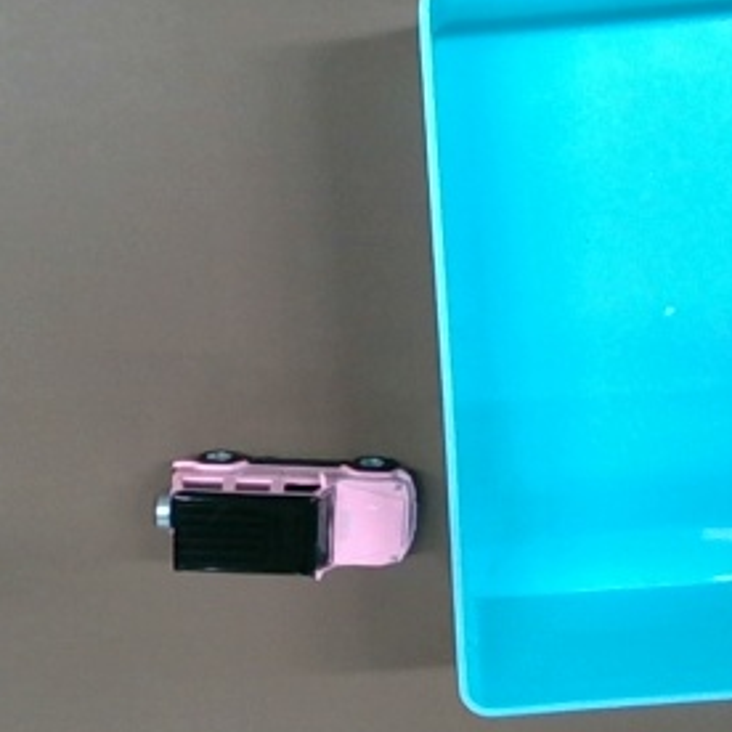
**Say someone nudges the pink jeep toy straight toward the middle of the picture. Would it slide right or left?**
right

**Taking x to grow rightward, would the offset dx = x_object - x_centre for the pink jeep toy be negative or positive?**
negative

